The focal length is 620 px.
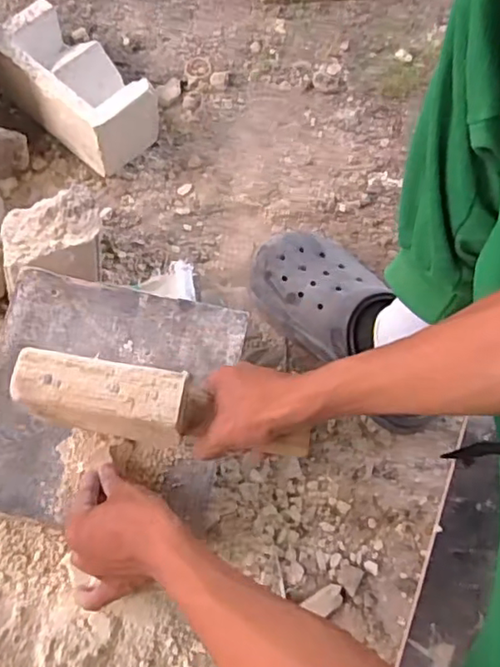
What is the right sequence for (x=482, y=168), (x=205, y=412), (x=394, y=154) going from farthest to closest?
1. (x=394, y=154)
2. (x=205, y=412)
3. (x=482, y=168)

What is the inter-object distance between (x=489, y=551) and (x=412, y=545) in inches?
5.36

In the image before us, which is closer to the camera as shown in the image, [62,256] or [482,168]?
[482,168]

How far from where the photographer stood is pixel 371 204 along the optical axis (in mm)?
777

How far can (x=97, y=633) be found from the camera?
1.817 feet

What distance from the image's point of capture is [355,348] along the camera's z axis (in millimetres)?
633

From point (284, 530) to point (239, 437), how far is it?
0.195 meters

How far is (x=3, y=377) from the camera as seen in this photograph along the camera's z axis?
1.978 feet

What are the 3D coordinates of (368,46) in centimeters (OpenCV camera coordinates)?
(16.6, -40.3, 86.3)

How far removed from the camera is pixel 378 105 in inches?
32.84

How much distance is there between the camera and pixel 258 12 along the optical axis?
0.864 m

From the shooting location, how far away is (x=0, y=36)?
28.85 inches

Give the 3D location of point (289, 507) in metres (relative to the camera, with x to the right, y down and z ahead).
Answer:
(0.042, 0.185, 0.658)

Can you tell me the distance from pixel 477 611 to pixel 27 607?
0.392 metres

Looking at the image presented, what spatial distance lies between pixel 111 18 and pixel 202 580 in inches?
30.97

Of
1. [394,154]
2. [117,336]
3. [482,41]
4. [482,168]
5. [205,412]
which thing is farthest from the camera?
[394,154]

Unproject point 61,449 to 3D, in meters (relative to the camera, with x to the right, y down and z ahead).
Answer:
(-0.183, 0.113, 0.598)

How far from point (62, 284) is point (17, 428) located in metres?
0.152

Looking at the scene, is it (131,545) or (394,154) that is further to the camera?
(394,154)

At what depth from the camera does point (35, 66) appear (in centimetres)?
72.7

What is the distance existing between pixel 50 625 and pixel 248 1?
81.8 cm

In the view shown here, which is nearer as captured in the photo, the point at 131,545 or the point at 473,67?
the point at 473,67

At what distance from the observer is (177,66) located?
2.763 ft
